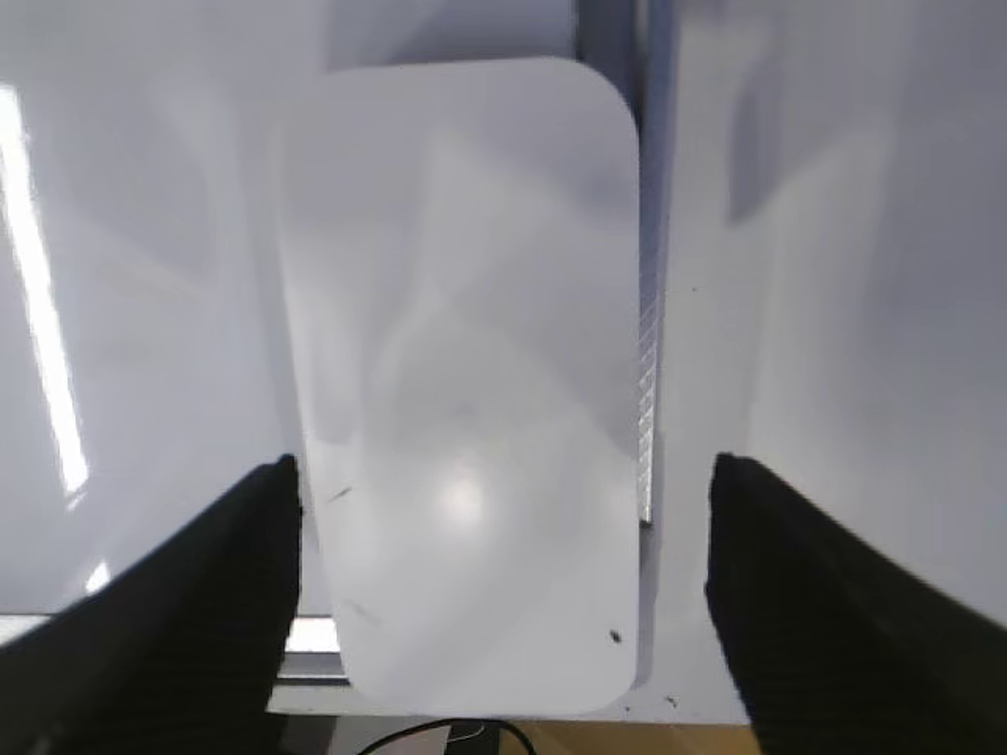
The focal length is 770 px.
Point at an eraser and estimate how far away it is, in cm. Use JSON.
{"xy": [464, 379], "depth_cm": 13.4}
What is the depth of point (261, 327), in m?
0.167
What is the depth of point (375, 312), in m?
0.132
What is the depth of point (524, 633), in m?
0.153
